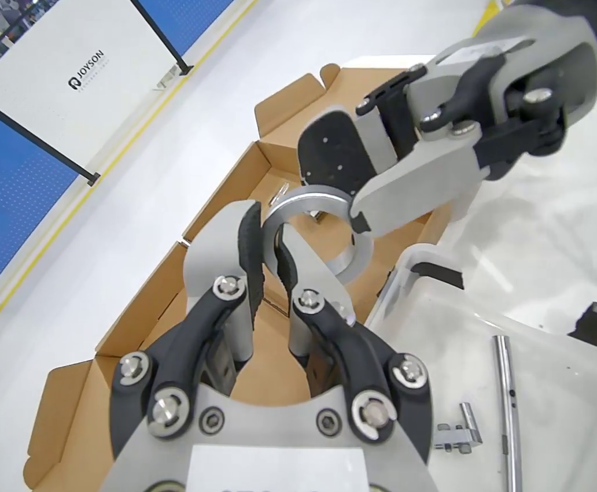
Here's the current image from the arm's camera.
Which one is closer up, the rod at pixel (508, 427) or the surface at (182, 87)? Answer in JSON. -> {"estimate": "rod at pixel (508, 427)"}
Tell me how far into the scene the small fitting at pixel (457, 432) sits, measured from the camera. Give it in meters. Answer in JSON. -> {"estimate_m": 0.25}
Depth estimate for the surface at (456, 94), please. Give it in meters. Answer in JSON. -> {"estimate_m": 0.11}
Am I right that the surface at (34, 35) is closer to the camera than the surface at (3, 274), or not? Answer in JSON. -> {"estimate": true}
How far is the small fitting at pixel (457, 432) to the rod at pixel (508, 427)? Give it in meters. Answer in JSON. -> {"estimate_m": 0.04}
I want to know how far the surface at (224, 134) is from the camera. Give it in meters. Answer in JSON. -> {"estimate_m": 1.83}
Estimate the distance from the camera to the surface at (24, 209). Give it in meters. Answer in JSON. -> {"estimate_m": 2.03}
From where this photo was taken, how far away is the surface at (186, 164)? Give it in meters. Answer in JSON. -> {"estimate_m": 1.85}
